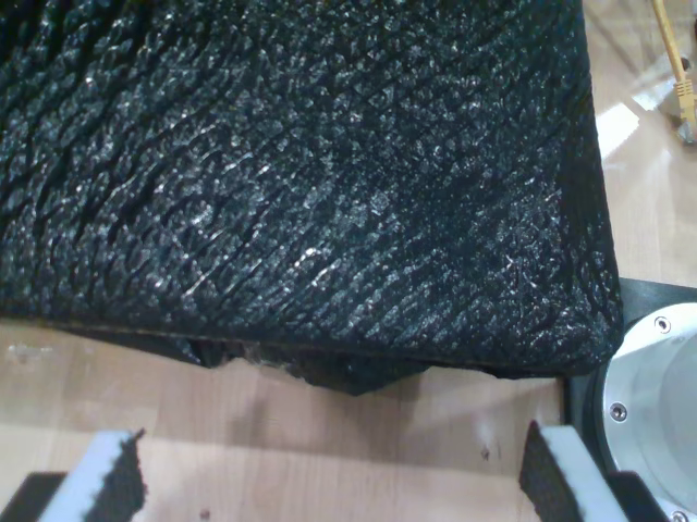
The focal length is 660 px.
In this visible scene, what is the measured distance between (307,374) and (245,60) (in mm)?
130

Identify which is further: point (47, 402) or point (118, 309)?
point (47, 402)

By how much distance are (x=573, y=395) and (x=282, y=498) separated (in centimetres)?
14.8

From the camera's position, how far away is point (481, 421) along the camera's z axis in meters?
0.32

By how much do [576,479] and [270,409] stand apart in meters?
0.22

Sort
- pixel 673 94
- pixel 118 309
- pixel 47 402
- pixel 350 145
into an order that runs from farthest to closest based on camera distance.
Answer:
pixel 673 94, pixel 47 402, pixel 350 145, pixel 118 309

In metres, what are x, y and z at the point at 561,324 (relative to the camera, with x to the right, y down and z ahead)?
(0.076, 0.021, 0.241)

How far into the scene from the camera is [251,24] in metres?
0.27

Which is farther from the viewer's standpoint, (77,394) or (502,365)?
(77,394)

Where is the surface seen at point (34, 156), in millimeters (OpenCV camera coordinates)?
(-109, -38, 231)

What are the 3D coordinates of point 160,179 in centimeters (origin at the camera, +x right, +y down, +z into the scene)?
(-6.6, -3.0, 23.4)

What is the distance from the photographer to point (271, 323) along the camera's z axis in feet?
0.74

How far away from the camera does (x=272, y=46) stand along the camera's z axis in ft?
0.87

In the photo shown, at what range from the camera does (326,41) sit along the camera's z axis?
0.892 ft

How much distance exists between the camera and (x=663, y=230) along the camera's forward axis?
1.223ft

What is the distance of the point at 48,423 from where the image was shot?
0.955 feet

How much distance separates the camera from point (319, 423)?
0.31 metres

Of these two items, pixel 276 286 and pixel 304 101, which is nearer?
pixel 276 286

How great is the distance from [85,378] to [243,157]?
0.13m

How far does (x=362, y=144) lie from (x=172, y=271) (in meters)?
0.09

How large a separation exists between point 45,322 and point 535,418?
22.4cm

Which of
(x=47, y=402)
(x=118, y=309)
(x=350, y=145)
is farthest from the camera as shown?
(x=47, y=402)

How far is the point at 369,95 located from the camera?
0.27m
